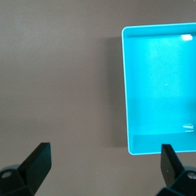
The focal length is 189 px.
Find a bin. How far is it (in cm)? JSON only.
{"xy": [172, 26], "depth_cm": 42.7}
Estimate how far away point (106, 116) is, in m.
0.568
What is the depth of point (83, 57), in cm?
54.9
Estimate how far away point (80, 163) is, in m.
0.587
